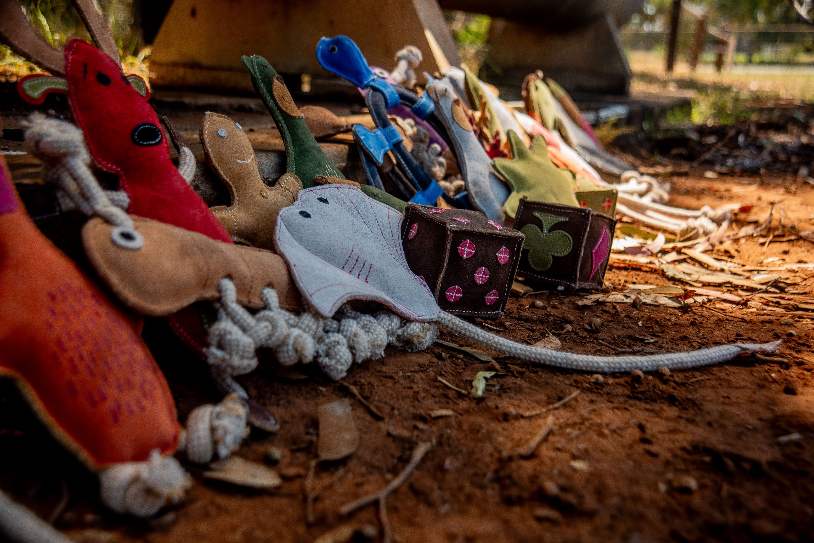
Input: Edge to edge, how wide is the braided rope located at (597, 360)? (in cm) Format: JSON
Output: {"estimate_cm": 1.2}
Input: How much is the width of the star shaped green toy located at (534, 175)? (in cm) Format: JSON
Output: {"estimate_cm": 11.8}
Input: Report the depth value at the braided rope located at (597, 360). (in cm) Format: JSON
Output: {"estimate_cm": 52.9}
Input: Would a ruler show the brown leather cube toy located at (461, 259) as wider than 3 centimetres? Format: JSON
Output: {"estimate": true}
